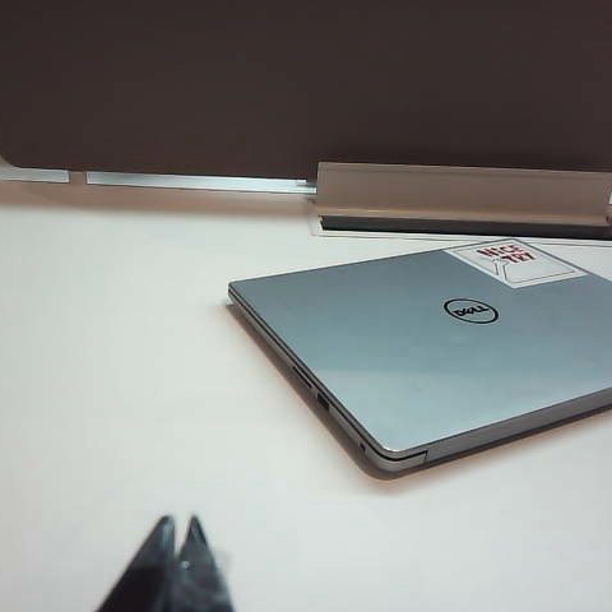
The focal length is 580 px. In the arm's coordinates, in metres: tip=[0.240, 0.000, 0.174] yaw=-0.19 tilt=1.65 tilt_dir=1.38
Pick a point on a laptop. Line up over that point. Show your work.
Laptop: at (443, 351)
Going straight down, the gripper lands: below the image
Offset right in the image ≈ 0.156 m
Offset up in the image ≈ 0.293 m
Image right, in the arm's axes = (cos(yaw), sin(yaw)) = (cos(-0.19), sin(-0.19)) = (0.982, -0.189)
Image up, in the arm's axes = (-sin(yaw), cos(yaw)) = (0.189, 0.982)
Move = offset right * image right + offset up * image up = 0.156 * (0.982, -0.189) + 0.293 * (0.189, 0.982) = (0.209, 0.258) m
New position = tip + move = (0.240, 0.000) + (0.209, 0.258) = (0.449, 0.258) m
Length of the move = sqrt(0.209^2 + 0.258^2) = 0.332 m
Lined up to begin with (within 0.02 m)? 0.332 >= 0.02, so no
